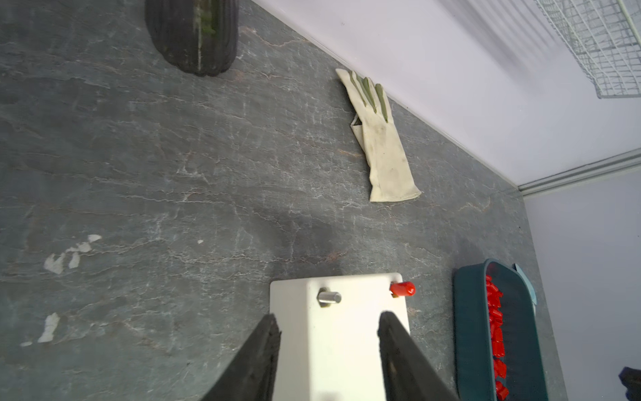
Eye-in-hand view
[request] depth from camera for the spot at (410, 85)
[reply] 0.509 metres.
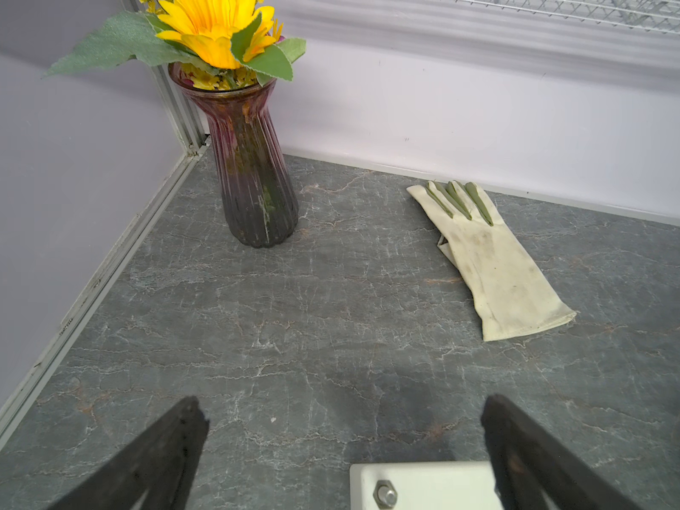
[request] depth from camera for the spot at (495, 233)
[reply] 0.433 metres.
